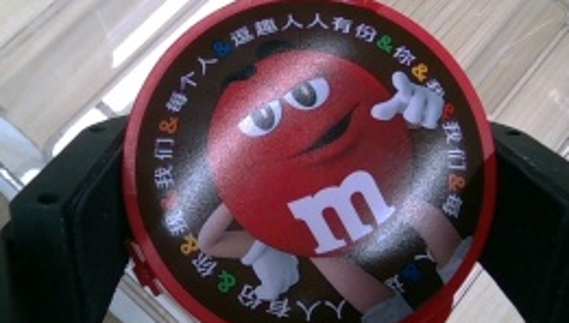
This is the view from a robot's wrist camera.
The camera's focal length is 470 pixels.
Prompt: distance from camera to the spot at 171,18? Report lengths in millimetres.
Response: approx. 236 mm

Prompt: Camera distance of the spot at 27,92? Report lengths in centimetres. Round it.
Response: approx. 22 cm

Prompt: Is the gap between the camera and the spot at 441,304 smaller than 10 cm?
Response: yep

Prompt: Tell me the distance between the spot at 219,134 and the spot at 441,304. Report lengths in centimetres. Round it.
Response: approx. 4 cm

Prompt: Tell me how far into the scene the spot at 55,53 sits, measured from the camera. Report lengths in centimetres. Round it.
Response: approx. 23 cm

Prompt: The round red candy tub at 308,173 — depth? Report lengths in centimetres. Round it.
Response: approx. 7 cm

